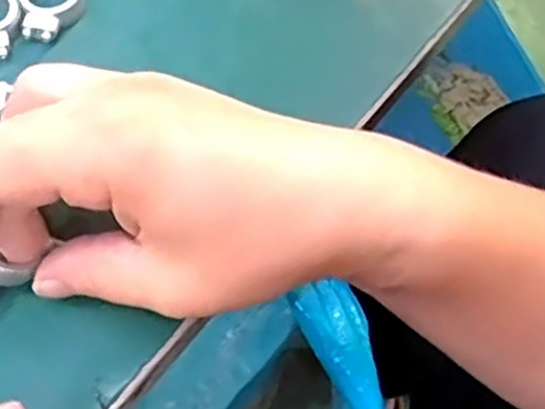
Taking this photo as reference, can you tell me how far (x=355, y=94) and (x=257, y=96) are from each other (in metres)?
0.039

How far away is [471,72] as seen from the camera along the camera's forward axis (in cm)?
62.7

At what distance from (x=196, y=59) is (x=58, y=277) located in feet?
0.377

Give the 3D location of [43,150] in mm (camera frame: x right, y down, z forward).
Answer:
(-60, -14, 199)

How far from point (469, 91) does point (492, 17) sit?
0.073 m

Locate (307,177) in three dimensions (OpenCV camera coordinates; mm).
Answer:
(10, -7, 219)

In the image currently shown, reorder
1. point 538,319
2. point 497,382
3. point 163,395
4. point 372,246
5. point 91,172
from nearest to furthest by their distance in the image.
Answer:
point 91,172 → point 372,246 → point 538,319 → point 497,382 → point 163,395

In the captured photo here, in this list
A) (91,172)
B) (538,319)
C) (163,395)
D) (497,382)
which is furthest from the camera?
(163,395)

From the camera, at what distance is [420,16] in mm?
323

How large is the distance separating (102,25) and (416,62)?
5.06 inches

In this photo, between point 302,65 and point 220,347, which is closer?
point 302,65

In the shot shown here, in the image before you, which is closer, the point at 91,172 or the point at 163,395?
the point at 91,172

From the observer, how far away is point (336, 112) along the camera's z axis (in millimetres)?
306

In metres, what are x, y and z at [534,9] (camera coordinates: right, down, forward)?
(0.418, -0.312, 1.266)

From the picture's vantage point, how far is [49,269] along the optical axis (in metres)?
0.244

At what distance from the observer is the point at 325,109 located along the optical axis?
1.009 ft

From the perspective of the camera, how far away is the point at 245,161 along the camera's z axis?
0.210 metres

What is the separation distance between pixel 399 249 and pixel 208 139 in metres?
0.064

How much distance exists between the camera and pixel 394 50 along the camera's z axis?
1.038 feet

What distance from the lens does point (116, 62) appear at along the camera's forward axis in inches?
12.14

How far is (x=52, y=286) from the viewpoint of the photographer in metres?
0.245

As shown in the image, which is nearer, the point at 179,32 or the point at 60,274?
the point at 60,274
